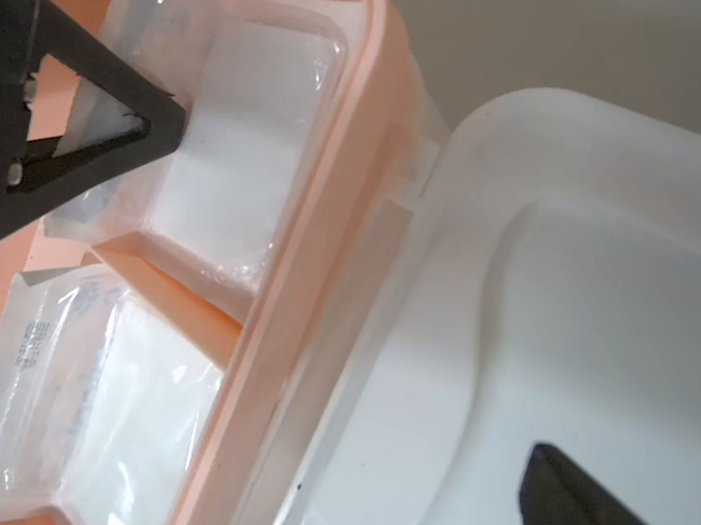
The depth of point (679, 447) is 265 mm.
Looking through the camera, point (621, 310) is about 273 mm away.
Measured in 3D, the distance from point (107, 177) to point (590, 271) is 209 mm.
